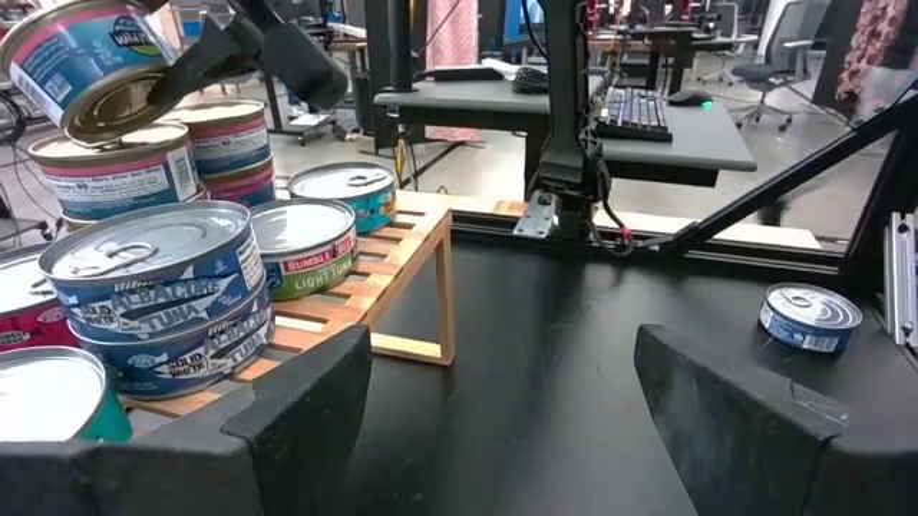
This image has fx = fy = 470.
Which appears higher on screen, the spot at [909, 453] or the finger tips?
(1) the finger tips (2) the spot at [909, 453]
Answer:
(1)
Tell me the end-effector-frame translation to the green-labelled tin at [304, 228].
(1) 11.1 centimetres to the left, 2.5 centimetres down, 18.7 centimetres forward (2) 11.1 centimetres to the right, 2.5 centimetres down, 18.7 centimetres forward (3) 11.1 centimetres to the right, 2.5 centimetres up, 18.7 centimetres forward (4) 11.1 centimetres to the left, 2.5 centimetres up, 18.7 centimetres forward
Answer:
(1)
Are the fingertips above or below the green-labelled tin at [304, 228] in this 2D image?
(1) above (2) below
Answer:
(2)
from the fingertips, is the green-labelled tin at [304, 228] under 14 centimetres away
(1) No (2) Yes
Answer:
(1)
